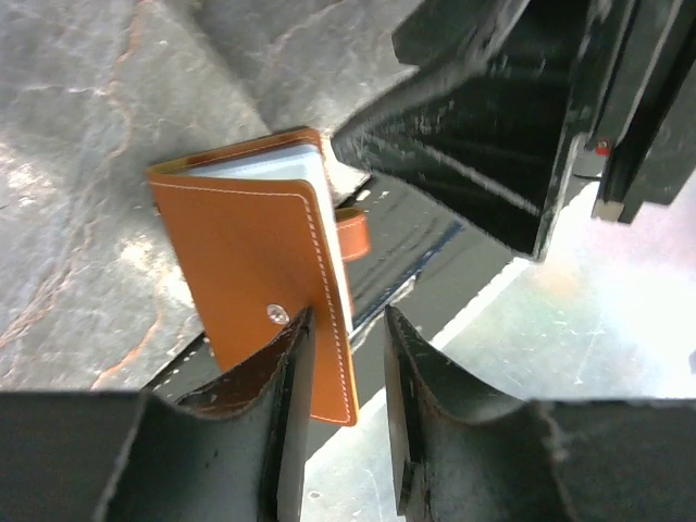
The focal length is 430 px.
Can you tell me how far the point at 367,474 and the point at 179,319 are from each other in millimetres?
192

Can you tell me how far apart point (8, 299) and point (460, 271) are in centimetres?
22.7

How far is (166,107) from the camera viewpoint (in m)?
0.16

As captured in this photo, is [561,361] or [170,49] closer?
[170,49]

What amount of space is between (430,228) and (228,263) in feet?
0.41

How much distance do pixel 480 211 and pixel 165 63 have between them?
0.416 feet

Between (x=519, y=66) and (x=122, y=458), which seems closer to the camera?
(x=122, y=458)

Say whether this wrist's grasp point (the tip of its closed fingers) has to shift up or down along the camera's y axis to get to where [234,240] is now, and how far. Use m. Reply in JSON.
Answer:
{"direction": "up", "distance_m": 0.027}

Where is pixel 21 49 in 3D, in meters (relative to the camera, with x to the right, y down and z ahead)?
(-0.110, -0.070, 0.139)

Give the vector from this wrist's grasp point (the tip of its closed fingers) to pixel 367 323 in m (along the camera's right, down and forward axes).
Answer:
(0.009, 0.016, 0.100)

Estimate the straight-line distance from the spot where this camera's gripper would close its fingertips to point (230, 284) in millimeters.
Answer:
54

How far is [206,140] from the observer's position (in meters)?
0.17

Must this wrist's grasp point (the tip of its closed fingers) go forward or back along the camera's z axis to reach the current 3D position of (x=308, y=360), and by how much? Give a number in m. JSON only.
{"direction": "back", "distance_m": 0.029}

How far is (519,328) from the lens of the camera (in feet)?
1.05

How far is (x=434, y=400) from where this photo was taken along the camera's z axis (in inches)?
2.83

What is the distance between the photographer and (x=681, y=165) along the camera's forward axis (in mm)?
93

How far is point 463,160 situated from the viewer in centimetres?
11.8

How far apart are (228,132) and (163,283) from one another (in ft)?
0.24

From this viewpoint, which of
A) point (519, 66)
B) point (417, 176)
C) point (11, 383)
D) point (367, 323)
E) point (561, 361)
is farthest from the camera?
point (561, 361)

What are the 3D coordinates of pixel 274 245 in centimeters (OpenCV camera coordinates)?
(-2.7, -0.6, 14.5)

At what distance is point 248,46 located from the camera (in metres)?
0.17

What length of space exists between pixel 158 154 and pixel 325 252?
0.09m

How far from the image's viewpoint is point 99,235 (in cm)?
17.1

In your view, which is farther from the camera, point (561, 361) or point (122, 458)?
point (561, 361)

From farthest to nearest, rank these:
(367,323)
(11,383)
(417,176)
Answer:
(367,323) > (11,383) > (417,176)

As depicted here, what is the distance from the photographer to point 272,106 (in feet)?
0.59

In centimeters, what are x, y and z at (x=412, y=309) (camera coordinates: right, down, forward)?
(3.5, 2.9, 26.0)
